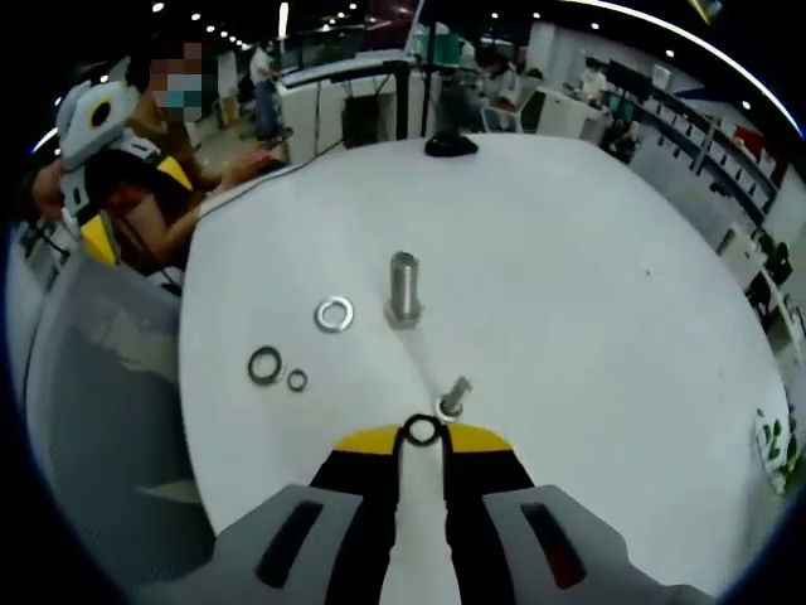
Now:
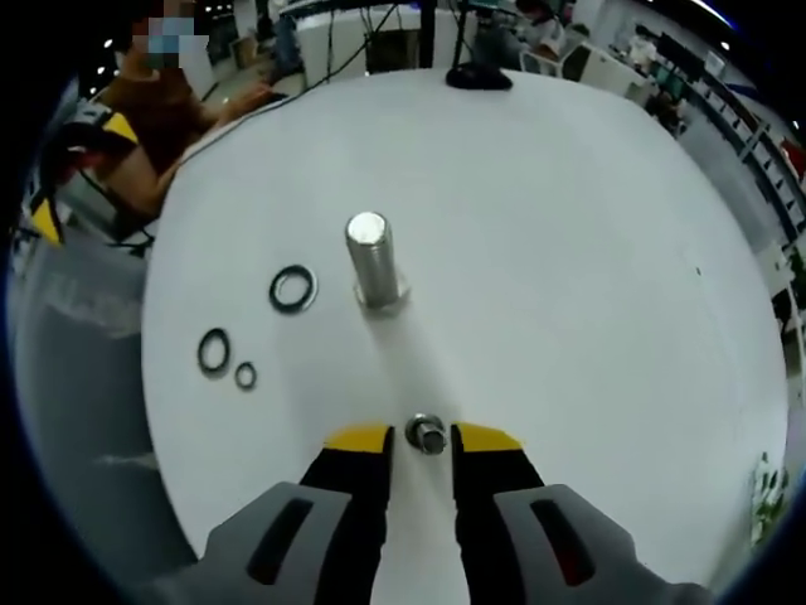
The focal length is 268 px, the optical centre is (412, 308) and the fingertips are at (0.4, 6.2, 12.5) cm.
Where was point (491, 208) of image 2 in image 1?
[475, 250]
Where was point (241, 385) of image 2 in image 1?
[292, 388]
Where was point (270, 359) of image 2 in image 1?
[318, 368]
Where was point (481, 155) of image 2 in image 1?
[463, 212]
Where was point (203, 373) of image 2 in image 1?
[253, 383]
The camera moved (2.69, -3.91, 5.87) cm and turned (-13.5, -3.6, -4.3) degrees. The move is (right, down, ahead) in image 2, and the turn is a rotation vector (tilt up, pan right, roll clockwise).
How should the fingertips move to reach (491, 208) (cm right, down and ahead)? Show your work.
In image 1: (475, 250)
Lens distortion: too large to triangulate
Depth ≈ 19.2 cm
Right of the camera ≈ 6.2 cm
Down from the camera ≈ -7.7 cm
Offset = (right, down, depth) - fingertips = (6.2, -7.7, 19.2) - (0.4, 6.2, 12.5) = (5.8, -13.9, 6.7) cm
Between the fingers? no
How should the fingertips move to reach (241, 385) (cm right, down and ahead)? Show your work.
In image 1: (292, 388)
Lens distortion: too large to triangulate
Depth ≈ 14.2 cm
Right of the camera ≈ -11.0 cm
Down from the camera ≈ 5.0 cm
Offset = (right, down, depth) - fingertips = (-11.0, 5.0, 14.2) - (0.4, 6.2, 12.5) = (-11.4, -1.2, 1.7) cm
Between the fingers? no
